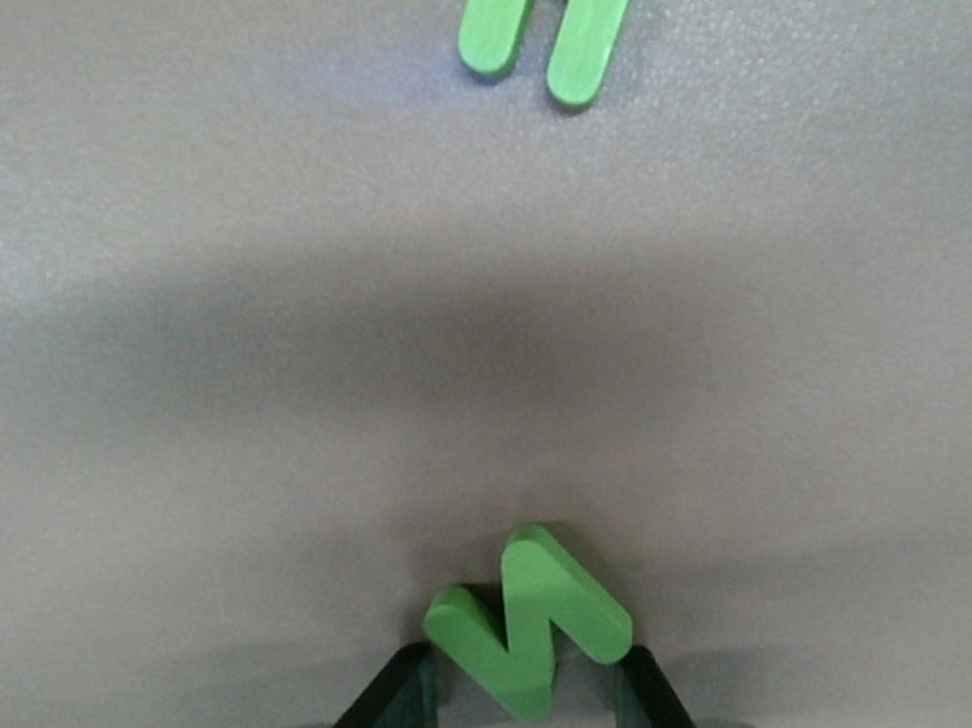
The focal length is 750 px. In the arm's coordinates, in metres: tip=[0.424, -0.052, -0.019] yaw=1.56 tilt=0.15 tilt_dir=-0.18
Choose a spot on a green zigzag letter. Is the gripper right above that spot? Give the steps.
Green zigzag letter: pixel (528, 626)
Spot straight below the gripper: (525, 678)
Offset right in the image ≈ 0.003 m
Offset up in the image ≈ 0.023 m
Image right, in the arm's axes = (cos(yaw), sin(yaw)) = (cos(1.56), sin(1.56)) = (0.011, 1.000)
Image up, in the arm's axes = (-sin(yaw), cos(yaw)) = (-1.000, 0.011)
Move = offset right * image right + offset up * image up = 0.003 * (0.011, 1.000) + 0.023 * (-1.000, 0.011) = (-0.023, 0.003) m
Goal = tip + move = (0.424, -0.052) + (-0.023, 0.003) = (0.401, -0.049) m
Length of the move = sqrt((-0.023)^2 + 0.003^2) = 0.023 m
Lined up (within 0.02 m)? 0.023 >= 0.02, so no
